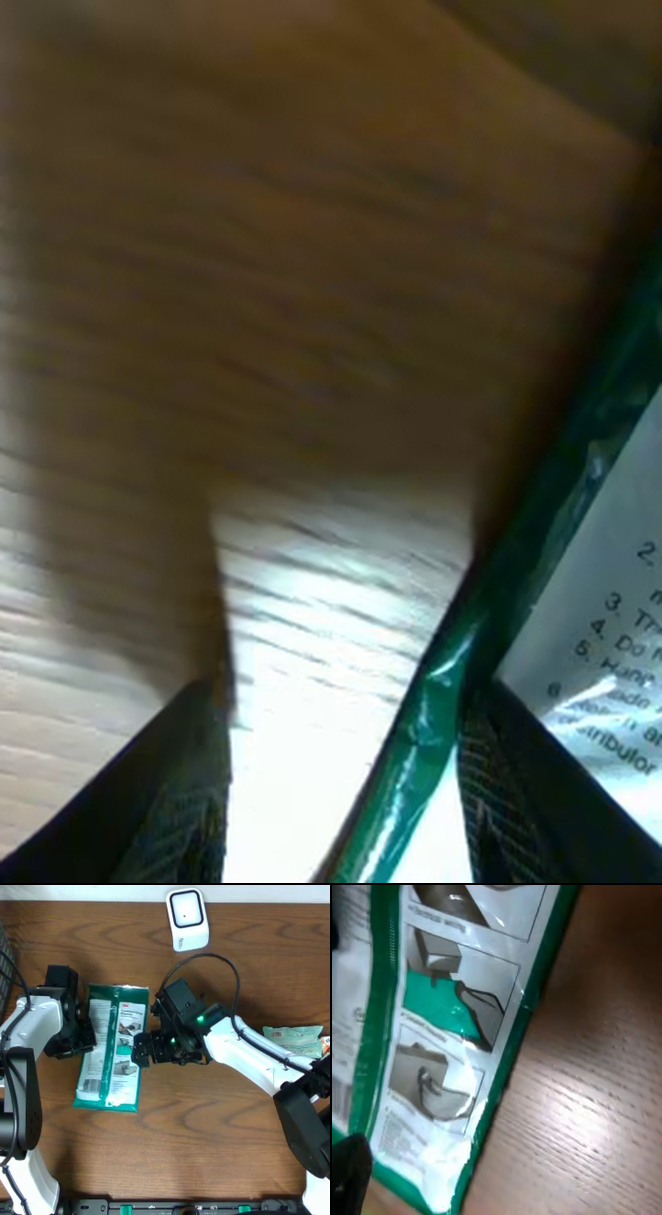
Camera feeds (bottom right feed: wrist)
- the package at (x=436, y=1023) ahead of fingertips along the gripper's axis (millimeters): 71
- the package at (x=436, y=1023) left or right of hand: left
